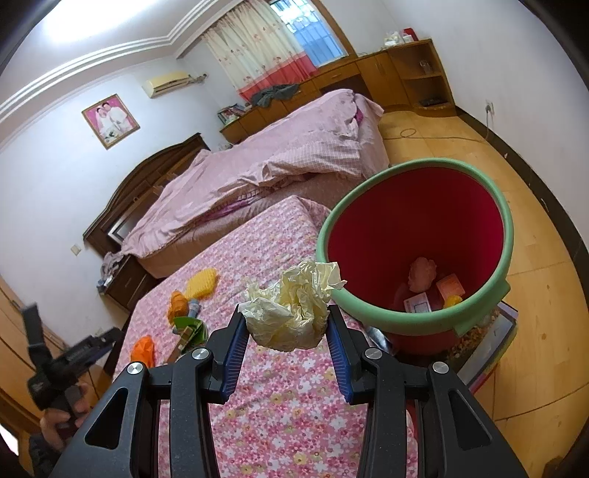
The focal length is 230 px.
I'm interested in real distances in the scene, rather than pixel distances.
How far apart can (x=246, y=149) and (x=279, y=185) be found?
3.634ft

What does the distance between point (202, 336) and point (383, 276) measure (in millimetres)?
330

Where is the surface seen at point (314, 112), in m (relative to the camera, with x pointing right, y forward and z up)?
(0.176, 1.351, 0.956)

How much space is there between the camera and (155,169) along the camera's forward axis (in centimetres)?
216.8

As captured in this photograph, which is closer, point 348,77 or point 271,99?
point 348,77

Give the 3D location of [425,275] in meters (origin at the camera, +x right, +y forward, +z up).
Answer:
(0.266, 0.388, -0.046)

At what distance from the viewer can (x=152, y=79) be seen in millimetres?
1956

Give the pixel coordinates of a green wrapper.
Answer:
(189,325)

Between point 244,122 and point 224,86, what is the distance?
0.855 metres

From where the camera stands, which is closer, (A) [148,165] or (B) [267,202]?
(B) [267,202]

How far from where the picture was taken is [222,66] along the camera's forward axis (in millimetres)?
2538

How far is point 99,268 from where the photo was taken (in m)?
1.572

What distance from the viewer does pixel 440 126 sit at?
145.0cm

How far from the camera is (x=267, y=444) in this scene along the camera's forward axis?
0.155 m

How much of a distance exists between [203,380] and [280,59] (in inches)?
140.16

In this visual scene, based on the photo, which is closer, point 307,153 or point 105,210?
point 307,153

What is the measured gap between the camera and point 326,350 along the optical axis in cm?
20.0

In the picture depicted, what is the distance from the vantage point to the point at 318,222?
0.494 metres
